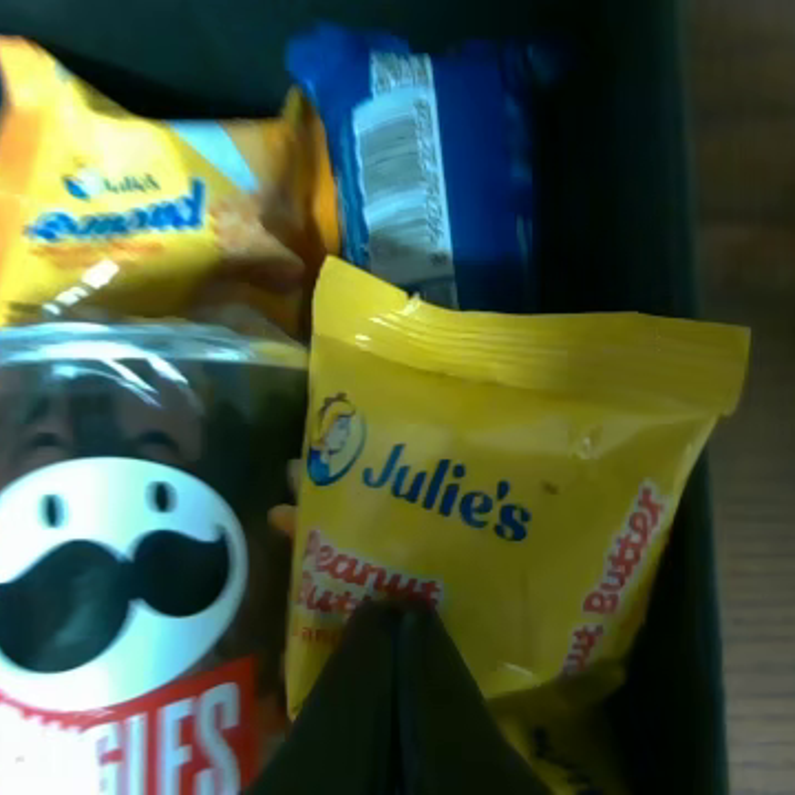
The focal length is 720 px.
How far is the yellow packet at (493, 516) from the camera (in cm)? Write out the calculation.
Real span ≈ 4.9 cm
Edges: (300, 484), (664, 546)
Apparent span = √((664 − 300)² + (546 − 484)²) = 369 px
Depth = focal length × real span ÷ apparent span = 720 × 4.9 ÷ 369 = 9.6 cm
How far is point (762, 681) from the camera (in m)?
0.158
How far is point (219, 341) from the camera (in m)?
0.107
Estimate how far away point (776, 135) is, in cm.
17.2
